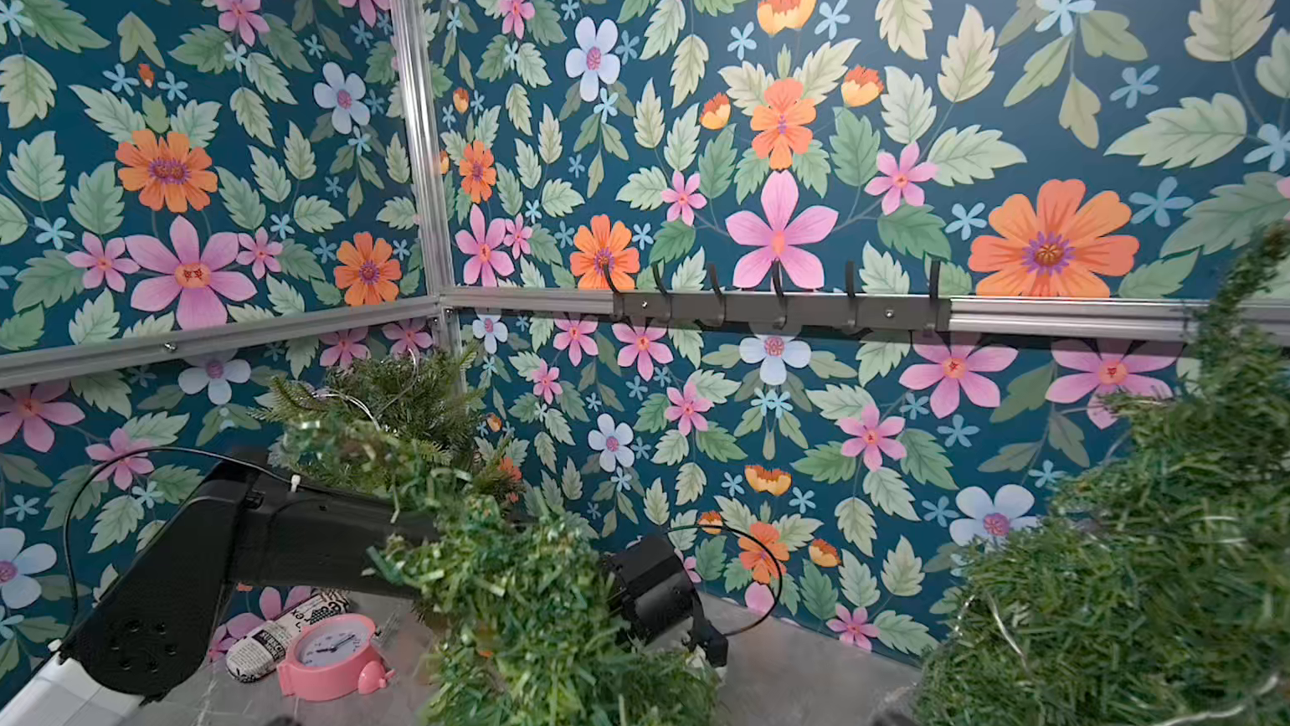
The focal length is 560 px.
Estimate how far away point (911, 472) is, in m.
0.639
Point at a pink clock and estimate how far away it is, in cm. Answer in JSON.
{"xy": [331, 663], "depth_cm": 68.2}
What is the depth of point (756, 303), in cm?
66.7
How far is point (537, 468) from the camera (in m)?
1.016
